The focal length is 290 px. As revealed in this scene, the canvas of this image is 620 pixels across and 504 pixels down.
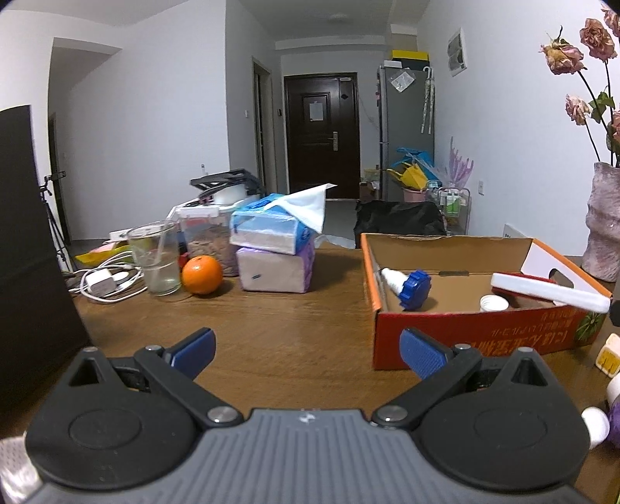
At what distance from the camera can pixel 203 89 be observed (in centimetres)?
226.0

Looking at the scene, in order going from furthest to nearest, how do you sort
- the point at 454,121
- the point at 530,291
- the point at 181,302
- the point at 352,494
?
the point at 454,121, the point at 181,302, the point at 530,291, the point at 352,494

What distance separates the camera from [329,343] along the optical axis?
0.315m

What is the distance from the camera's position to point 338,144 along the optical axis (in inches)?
173.00

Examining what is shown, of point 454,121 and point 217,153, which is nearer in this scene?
point 454,121

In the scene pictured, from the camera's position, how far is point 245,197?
47.6 centimetres

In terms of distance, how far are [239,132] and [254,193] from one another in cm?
257.9

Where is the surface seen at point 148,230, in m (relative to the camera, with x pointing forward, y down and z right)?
(0.437, -0.048, -0.272)

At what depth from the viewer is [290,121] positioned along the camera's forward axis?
4.334 metres

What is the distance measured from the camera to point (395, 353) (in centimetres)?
25.5

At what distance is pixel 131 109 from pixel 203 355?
333.5 centimetres

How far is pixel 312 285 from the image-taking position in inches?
17.40

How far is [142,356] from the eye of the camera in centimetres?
8.4

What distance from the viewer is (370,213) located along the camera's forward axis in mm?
1483

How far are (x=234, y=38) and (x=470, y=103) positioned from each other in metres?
2.296

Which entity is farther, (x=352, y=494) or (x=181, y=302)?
(x=181, y=302)

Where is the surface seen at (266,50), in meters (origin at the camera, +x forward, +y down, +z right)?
(3.241, -2.892, -0.596)

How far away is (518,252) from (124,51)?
3746 millimetres

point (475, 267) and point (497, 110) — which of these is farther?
point (497, 110)

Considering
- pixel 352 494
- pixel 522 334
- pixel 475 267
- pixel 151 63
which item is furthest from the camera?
pixel 151 63

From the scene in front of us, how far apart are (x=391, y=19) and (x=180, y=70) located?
251.3 centimetres

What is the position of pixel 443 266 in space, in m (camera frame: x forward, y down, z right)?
(0.449, 0.014, 0.224)

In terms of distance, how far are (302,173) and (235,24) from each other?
8.961 feet
